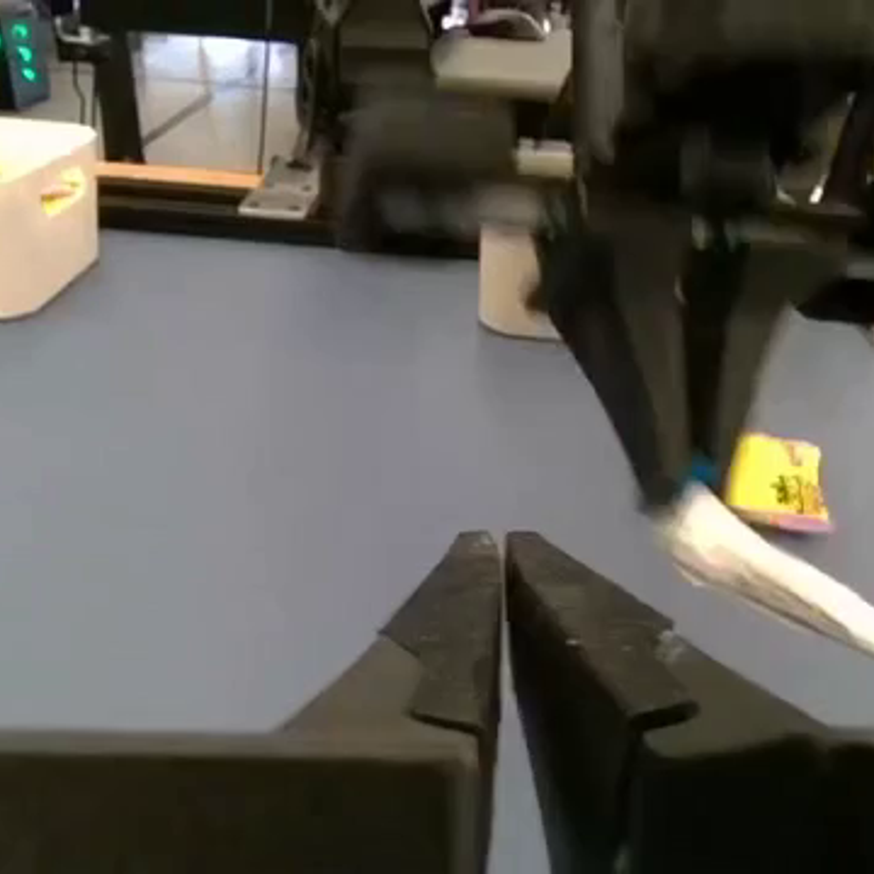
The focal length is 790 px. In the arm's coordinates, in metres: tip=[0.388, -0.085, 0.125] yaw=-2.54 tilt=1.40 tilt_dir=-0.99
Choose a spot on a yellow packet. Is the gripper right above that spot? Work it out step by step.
Yellow packet: at (773, 496)
Where the gripper would land: below the image
Gap right in the image ≈ 0.147 m
Gap up in the image ≈ 0.194 m
Image right, in the arm's axes = (cos(yaw), sin(yaw)) = (cos(-2.54), sin(-2.54)) = (-0.824, -0.566)
Image up, in the arm's axes = (-sin(yaw), cos(yaw)) = (0.566, -0.824)
Move = gap right × image right + gap up × image up = 0.147 × (-0.824, -0.566) + 0.194 × (0.566, -0.824) = (-0.011, -0.243) m
Goal = tip + move = (0.388, -0.085) + (-0.011, -0.243) = (0.377, -0.328) m
Length of the move = √((-0.011)² + (-0.243)²) = 0.243 m
Lined up (within 0.02 m)? 0.243 ≥ 0.02, so no
